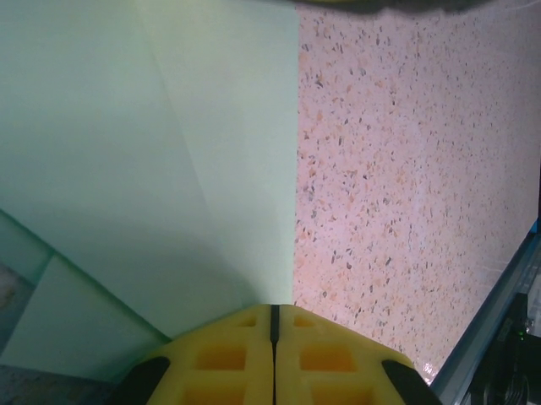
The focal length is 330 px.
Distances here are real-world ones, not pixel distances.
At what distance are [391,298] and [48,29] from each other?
6.25 inches

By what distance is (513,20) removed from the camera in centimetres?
30.4

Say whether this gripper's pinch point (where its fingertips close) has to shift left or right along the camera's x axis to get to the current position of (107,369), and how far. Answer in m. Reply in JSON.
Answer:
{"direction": "left", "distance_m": 0.035}

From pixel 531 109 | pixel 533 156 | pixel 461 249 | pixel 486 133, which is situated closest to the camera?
pixel 461 249

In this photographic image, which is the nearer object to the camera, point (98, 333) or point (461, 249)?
point (98, 333)

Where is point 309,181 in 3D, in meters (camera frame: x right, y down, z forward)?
(0.013, -0.007, 0.109)

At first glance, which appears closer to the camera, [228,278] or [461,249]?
[228,278]

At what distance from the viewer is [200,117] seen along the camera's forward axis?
3.12 inches

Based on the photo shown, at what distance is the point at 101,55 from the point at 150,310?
2.13 inches

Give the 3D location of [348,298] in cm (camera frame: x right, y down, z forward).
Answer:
(3.1, 3.8, 13.0)

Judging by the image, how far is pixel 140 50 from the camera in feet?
0.22

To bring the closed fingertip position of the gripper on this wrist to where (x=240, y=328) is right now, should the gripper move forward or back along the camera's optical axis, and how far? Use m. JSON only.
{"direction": "back", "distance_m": 0.019}

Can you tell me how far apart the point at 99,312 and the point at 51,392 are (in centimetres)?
1.5

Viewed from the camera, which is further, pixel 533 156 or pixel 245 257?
pixel 533 156

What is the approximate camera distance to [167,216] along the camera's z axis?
2.94 inches

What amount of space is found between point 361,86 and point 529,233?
503mm

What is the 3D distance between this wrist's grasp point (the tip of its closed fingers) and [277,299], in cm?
1.0

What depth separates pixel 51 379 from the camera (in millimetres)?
60

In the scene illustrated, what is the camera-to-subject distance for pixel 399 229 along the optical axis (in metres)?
0.16

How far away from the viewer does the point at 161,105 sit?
72 mm

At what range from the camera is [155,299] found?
7.4cm

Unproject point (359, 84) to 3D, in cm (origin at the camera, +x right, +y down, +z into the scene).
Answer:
(3.4, -4.5, 12.6)

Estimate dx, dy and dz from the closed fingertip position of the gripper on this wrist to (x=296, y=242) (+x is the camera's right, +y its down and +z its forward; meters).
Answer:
(0.007, -0.021, 0.013)

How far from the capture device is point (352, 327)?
133 millimetres

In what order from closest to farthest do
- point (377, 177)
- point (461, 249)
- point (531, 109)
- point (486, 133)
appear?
1. point (377, 177)
2. point (461, 249)
3. point (486, 133)
4. point (531, 109)

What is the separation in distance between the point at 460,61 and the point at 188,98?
0.20 m

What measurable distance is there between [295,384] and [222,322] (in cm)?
2.7
